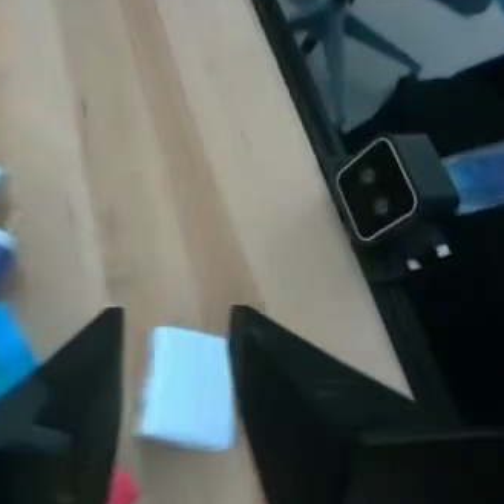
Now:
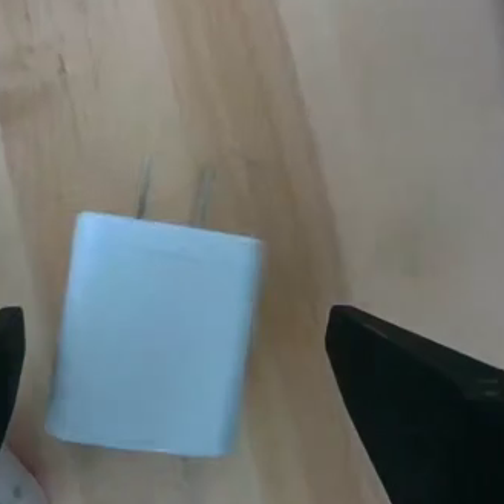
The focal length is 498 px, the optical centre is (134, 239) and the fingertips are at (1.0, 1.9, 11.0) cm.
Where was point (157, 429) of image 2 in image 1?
[194, 425]
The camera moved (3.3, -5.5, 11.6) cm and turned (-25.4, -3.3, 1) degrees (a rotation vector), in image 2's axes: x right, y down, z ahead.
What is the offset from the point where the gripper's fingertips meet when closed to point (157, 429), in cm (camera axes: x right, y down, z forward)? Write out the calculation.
In image 1: (194, 425)
Lens distortion: small
With the camera's turn undone = (194, 425) rotated by (25.4, 3.3, -1) degrees = (220, 195)
Disparity in y = 195 - 429 = -234 px
Pixels from centre = 195 - 239 = -44 px
Depth = (focal length * move down - pixels from centre * move ahead) / disparity = (498 * (-5.5) - (-44) * 11.6) / (-234) = (-2739 - (-510.4)) / (-234) = -2228.6 / (-234) = 9.5 cm
Right of the camera = (x - centre x) * depth / focal length = (157 - 134) * 9.5 / 498 = 0.4 cm
Down from the camera = (y - centre y) * depth / focal length = (429 - 239) * 9.5 / 498 = 3.6 cm
Offset = (right, down, depth) - fingertips = (0.4, 3.6, 9.5) - (1.0, 1.9, 11.0) = (-0.6, 1.7, -1.5) cm
Between the fingers? maybe
